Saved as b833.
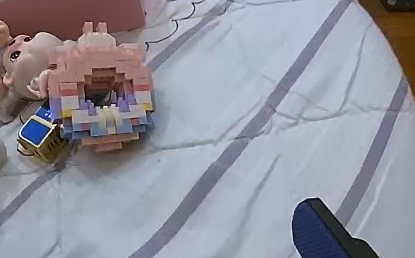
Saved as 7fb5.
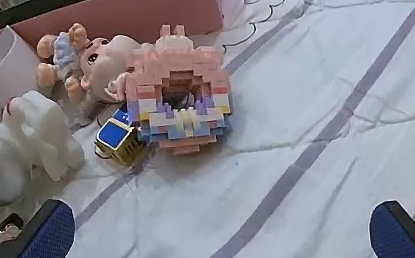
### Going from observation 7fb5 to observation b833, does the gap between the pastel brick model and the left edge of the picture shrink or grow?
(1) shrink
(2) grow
1

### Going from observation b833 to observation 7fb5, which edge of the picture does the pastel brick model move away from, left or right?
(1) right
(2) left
2

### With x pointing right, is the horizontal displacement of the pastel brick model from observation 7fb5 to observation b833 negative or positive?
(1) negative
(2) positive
1

